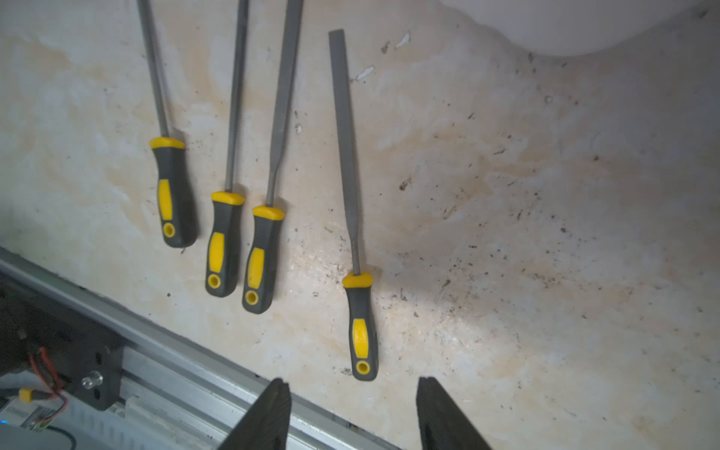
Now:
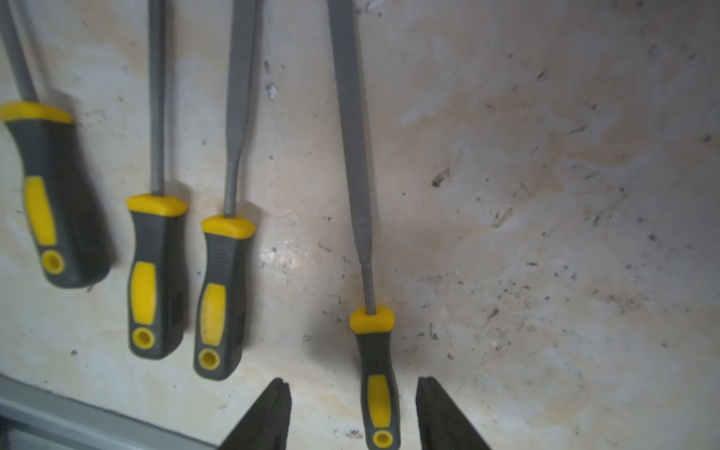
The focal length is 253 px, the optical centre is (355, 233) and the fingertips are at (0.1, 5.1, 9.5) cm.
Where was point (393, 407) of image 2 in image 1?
[371, 344]
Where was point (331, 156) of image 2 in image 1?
[333, 169]
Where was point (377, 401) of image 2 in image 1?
[359, 338]
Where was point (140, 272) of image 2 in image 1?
[215, 238]
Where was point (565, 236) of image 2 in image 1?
[496, 227]
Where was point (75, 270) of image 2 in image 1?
[180, 236]
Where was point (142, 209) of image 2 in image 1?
[219, 199]
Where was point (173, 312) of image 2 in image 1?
[232, 266]
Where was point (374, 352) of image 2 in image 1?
[357, 302]
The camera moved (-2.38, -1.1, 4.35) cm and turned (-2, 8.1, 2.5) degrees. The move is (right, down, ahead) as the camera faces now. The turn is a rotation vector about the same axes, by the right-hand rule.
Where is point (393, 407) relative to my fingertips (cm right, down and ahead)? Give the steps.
Match in image 1: (371, 344)
Lens distortion: small
Without the rotation = (371, 344) rotated by (2, -8.1, -2.5) degrees = (340, 334)
Shift in y = 334 − 407 = -73 px
Pixels from centre = 334 − 233 = 101 px
Depth = (focal length × move down − pixels from centre × move ahead) ÷ shift = (253 × (-1.1) − 101 × 4.35) ÷ (-73) = (-278.3 − 439.35) ÷ (-73) = -717.65 ÷ (-73) = 9.8 cm
Right of the camera ≈ 1.5 cm
Down from the camera ≈ 6.3 cm
From the fingertips = (right, down, depth) − fingertips = (1.5, 6.3, 9.8) − (0.1, 5.1, 9.5) = (1.4, 1.2, 0.3) cm
Between the fingers? maybe
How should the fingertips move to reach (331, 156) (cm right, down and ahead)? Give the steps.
Match in image 1: (333, 169)
Lens distortion: small
Without the rotation = (333, 169) rotated by (2, -8.1, -2.5) degrees = (293, 160)
Shift in x = 293 − 331 = -38 px
Pixels from centre = 293 − 355 = -62 px
Depth = (focal length × move right − pixels from centre × move ahead) ÷ shift = (253 × (-2.38) − (-62) × 4.35) ÷ (-38) = (-602.14 − (-269.7)) ÷ (-38) = -332.44 ÷ (-38) = 8.7 cm
Right of the camera ≈ -0.8 cm
Down from the camera ≈ -2.5 cm
From the fingertips = (right, down, depth) − fingertips = (-0.8, -2.5, 8.7) − (0.1, 5.1, 9.5) = (-0.9, -7.6, -0.8) cm
Between the fingers? no
